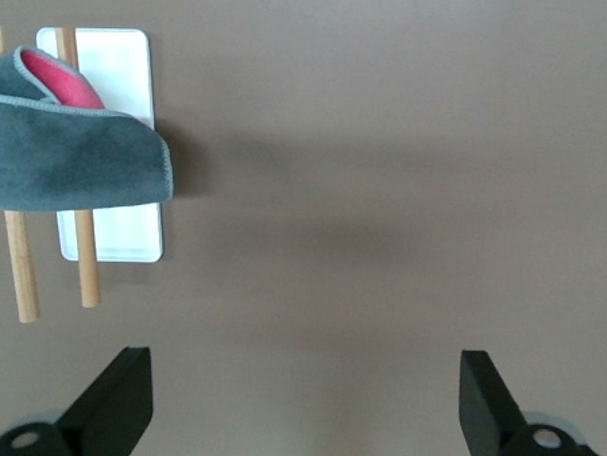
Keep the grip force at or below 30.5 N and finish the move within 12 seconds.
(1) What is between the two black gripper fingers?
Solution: Nothing, it's empty
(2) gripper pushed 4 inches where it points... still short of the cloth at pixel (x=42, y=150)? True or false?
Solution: True
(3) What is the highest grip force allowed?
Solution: 30.5 N
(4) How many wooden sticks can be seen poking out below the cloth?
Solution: Two
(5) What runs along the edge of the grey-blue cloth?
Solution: A lighter stitched border
